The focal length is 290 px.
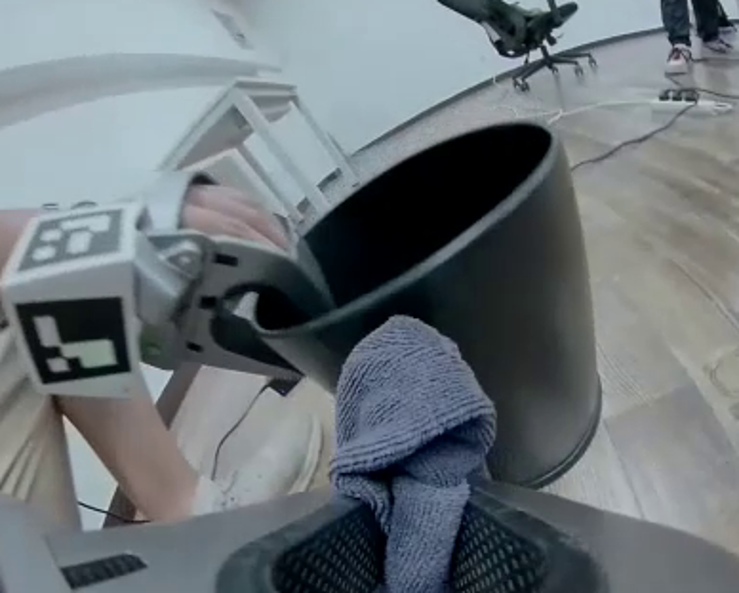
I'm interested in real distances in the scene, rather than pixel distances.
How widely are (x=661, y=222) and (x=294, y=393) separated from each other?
2.404ft

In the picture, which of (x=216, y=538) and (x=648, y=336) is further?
(x=648, y=336)

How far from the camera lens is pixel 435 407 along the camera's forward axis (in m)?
0.081

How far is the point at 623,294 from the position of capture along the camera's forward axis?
0.282 meters

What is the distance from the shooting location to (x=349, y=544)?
69 mm

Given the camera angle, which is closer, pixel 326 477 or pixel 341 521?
pixel 341 521

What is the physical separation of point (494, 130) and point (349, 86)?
3.664 metres

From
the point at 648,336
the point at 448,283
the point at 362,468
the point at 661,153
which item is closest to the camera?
the point at 362,468

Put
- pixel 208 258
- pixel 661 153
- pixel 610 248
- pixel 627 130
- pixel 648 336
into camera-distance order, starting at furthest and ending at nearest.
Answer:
pixel 627 130 → pixel 661 153 → pixel 610 248 → pixel 648 336 → pixel 208 258

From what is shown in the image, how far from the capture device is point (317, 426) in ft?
1.434

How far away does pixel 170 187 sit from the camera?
0.155 metres

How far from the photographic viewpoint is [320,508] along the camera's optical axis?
7.2 cm

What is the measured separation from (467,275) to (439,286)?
0.011 metres

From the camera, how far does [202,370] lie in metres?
1.088

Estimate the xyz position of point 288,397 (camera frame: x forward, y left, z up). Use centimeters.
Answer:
(57.4, 17.2, -20.5)

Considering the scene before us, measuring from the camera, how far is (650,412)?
0.178m

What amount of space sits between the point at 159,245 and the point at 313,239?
5.31 inches

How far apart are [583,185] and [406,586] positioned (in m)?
0.694

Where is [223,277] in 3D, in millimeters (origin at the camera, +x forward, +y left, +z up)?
(159, 82, 12)

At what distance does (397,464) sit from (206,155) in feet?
6.111

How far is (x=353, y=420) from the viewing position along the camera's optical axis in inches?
3.52

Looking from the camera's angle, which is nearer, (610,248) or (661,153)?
(610,248)

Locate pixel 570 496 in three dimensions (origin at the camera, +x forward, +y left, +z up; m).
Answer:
(0.178, -0.174, -0.175)
